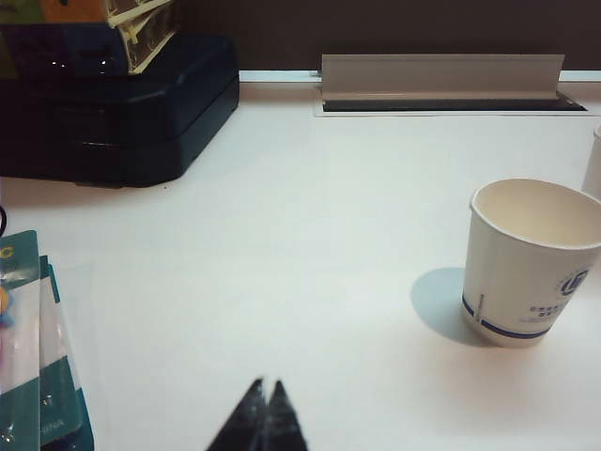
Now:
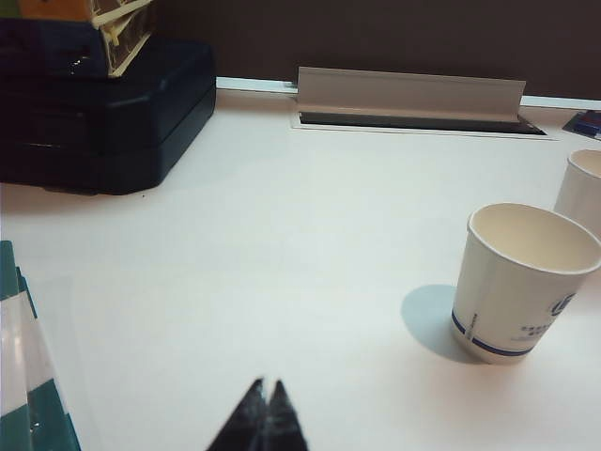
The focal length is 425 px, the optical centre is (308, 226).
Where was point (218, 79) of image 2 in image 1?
[241, 72]
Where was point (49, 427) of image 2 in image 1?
[59, 400]
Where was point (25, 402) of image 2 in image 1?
[38, 376]
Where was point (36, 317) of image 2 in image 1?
[58, 301]
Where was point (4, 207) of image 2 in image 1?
[38, 201]
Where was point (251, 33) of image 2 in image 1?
[273, 24]
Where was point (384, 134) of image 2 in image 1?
[409, 118]
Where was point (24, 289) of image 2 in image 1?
[48, 275]
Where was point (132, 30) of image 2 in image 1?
[155, 29]
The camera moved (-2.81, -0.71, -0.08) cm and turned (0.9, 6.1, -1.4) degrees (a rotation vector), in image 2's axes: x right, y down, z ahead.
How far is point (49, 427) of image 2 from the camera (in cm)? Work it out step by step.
In image 1: (59, 400)
Lens distortion: small
Corrected for the turn = (59, 400) rotated by (-0.9, -6.1, 1.4) degrees = (-13, 414)
Shift in x = -13 - 49 = -62 px
Pixels from centre = -13 - 308 = -321 px
Depth = (focal length · move right - pixels from centre · move ahead) / shift = (425 · (-2.81) - (-321) · (-0.08)) / (-62) = (-1194.25 - 25.68) / (-62) = -1219.93 / (-62) = 19.7 cm
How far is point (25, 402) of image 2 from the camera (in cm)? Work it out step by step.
In image 1: (38, 376)
Lens distortion: small
Corrected for the turn = (38, 376) rotated by (-0.9, -6.1, 1.4) degrees = (-36, 388)
Shift in x = -36 - 25 = -61 px
Pixels from centre = -36 - 308 = -344 px
Depth = (focal length · move right - pixels from centre · move ahead) / shift = (425 · (-2.81) - (-344) · (-0.08)) / (-61) = (-1194.25 - 27.52) / (-61) = -1221.77 / (-61) = 20.0 cm
